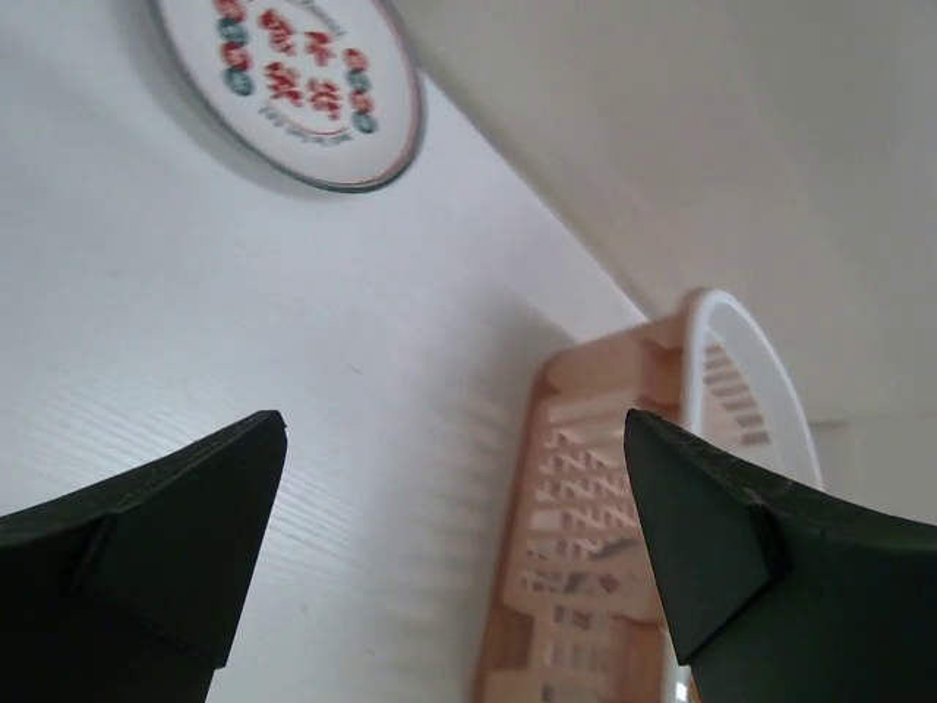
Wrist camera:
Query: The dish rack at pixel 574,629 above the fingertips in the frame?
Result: No.
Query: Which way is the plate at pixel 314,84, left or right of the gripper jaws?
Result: Relative to the gripper, the plate at pixel 314,84 is on the left.
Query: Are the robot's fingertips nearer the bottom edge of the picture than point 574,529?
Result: No.
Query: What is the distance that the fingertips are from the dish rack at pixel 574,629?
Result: Right now, the dish rack at pixel 574,629 is 26.1 cm from the gripper tips.
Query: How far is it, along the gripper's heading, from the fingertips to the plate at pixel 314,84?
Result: Along the tool axis, the plate at pixel 314,84 sits beyond the tool tip by 30.7 cm.
